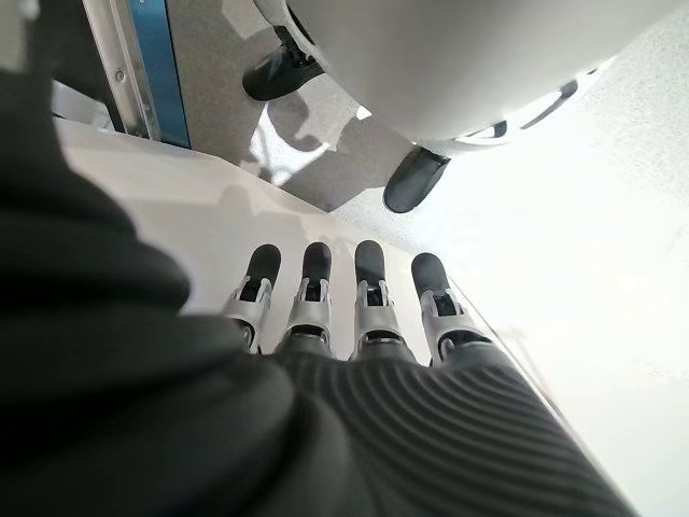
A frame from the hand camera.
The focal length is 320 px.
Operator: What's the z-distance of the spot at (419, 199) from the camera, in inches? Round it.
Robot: 20
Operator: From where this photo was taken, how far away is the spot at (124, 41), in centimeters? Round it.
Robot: 29
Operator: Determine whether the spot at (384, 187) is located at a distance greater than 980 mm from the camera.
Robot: No.
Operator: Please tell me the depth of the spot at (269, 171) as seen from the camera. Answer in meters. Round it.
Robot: 0.54
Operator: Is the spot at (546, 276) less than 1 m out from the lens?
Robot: Yes.
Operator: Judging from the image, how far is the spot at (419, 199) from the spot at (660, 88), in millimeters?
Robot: 379
